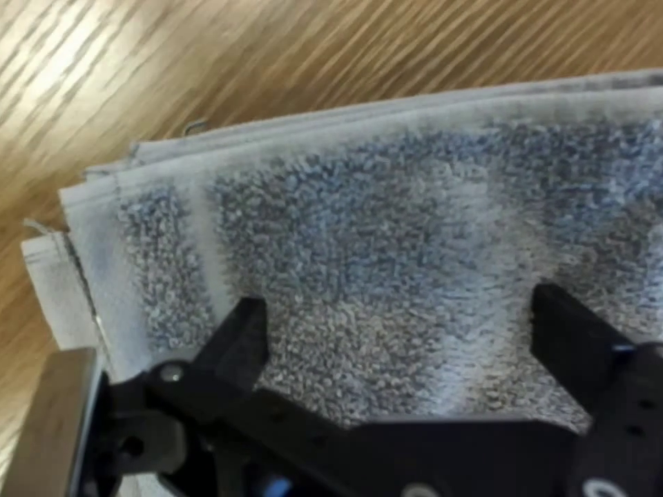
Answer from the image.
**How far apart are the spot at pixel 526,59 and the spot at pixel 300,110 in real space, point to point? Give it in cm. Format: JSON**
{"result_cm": 6.8}

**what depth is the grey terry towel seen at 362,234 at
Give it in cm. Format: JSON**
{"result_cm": 15.4}

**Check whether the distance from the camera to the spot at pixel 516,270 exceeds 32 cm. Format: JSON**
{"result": false}

